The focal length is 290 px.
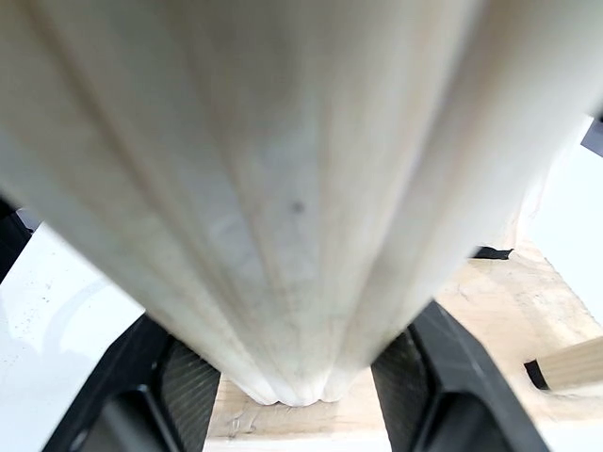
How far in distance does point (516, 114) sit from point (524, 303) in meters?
0.181

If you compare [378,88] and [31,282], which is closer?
[378,88]

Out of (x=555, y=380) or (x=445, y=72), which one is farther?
(x=555, y=380)

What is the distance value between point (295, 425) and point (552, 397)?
0.124 m

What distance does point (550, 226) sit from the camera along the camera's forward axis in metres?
0.249

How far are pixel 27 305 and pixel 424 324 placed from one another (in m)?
0.217

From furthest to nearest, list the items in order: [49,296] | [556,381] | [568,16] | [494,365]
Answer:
[49,296] → [556,381] → [494,365] → [568,16]

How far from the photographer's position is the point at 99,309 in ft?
0.558

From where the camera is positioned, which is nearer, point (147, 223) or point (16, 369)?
point (147, 223)

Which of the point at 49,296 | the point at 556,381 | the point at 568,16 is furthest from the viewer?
the point at 49,296

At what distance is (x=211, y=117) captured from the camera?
0.117ft

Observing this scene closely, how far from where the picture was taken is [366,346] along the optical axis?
65 millimetres

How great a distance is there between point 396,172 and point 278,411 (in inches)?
4.08

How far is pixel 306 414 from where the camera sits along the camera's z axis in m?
0.110

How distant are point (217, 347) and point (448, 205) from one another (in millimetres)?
53

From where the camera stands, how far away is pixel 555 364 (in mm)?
133

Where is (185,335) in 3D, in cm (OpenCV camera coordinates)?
(-2.4, 1.9, 6.1)

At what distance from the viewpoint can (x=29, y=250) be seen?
7.78 inches

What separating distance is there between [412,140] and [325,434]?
0.108 meters

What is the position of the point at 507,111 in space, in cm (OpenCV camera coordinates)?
(2.7, -1.7, 3.7)

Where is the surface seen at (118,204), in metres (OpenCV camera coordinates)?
(-0.026, -0.006, 0.041)

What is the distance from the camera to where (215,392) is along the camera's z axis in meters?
0.077

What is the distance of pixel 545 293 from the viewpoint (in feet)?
0.590
